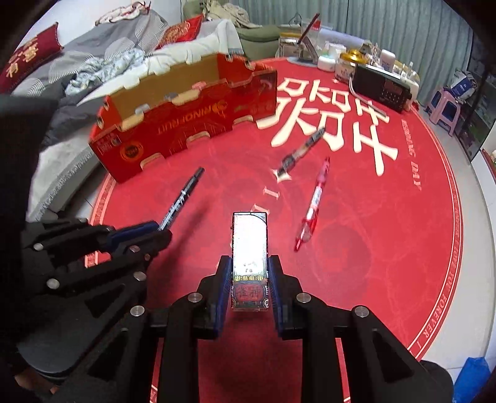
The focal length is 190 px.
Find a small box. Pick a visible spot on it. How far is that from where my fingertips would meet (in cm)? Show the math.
Where the fingertips would meet: at (251, 264), depth: about 12.9 cm
Small box: at (249, 244), depth: about 12.3 cm
Ahead = object depth - fingertip depth = 12.3 - 12.9 = -0.6 cm
Right of the fingertips: about -0.1 cm
Down from the fingertips: about -1.5 cm
Distance = sqrt(ahead^2 + right^2 + down^2) = sqrt((-0.6)^2 + (-0.1)^2 + (-1.5)^2) = 1.6 cm
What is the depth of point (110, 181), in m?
0.25
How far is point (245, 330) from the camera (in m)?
0.15
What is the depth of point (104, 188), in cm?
24.5
